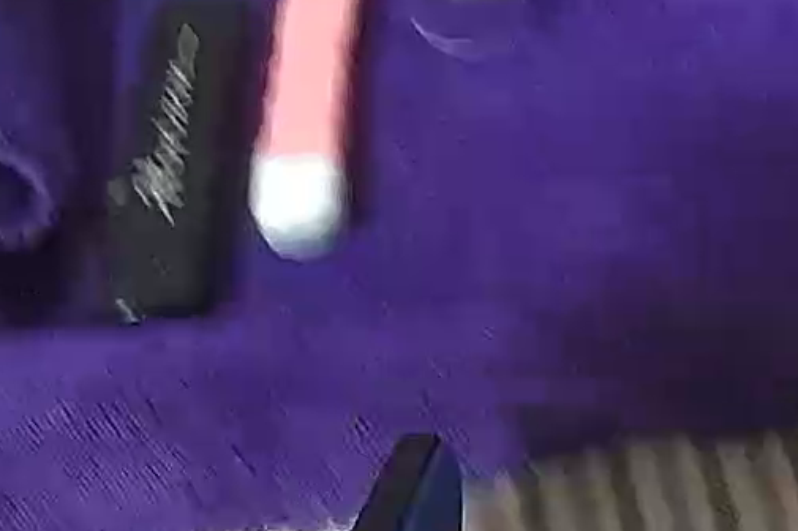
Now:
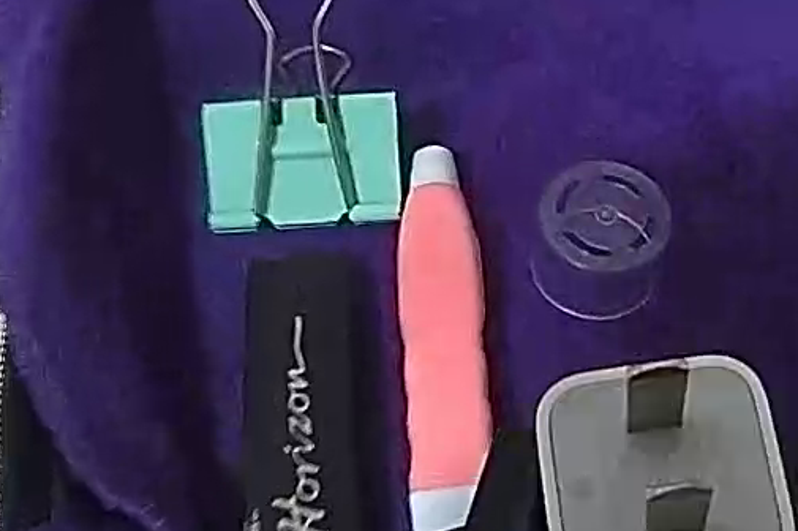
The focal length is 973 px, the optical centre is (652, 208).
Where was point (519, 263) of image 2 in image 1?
[402, 8]
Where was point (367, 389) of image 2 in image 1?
[242, 100]
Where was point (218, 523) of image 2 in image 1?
[94, 194]
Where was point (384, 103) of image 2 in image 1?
out of view
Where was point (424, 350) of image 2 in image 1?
[297, 53]
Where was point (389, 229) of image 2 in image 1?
out of view
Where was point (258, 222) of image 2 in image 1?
out of view
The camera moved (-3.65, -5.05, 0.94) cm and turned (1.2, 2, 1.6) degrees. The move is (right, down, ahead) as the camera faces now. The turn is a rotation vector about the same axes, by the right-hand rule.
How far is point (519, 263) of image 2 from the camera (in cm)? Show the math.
Same point in image 1: (402, 8)
Lens distortion: too large to triangulate
Estimated depth ~ 19.8 cm
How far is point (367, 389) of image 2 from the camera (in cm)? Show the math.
Same point in image 1: (242, 100)
Lens distortion: too large to triangulate
Estimated depth ~ 17.3 cm
